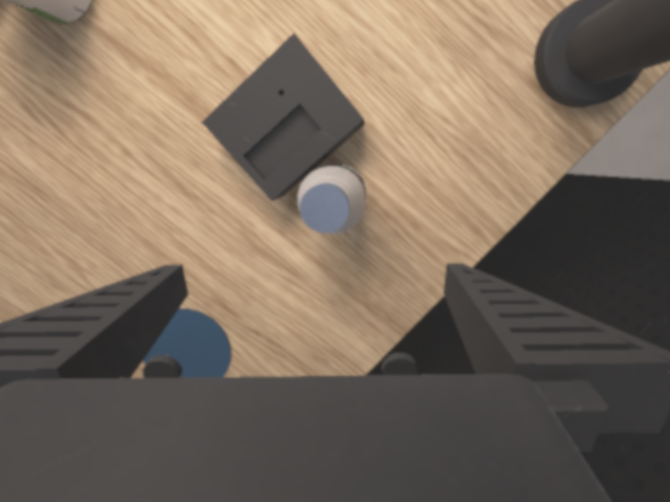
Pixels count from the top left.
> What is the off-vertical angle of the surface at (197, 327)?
90°.
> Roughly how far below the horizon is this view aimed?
74°.
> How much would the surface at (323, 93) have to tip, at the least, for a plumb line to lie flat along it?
90°.
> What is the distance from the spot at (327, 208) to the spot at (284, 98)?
13 cm.
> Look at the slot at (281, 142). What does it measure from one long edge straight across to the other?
3 cm.
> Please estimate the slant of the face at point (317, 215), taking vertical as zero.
90°.
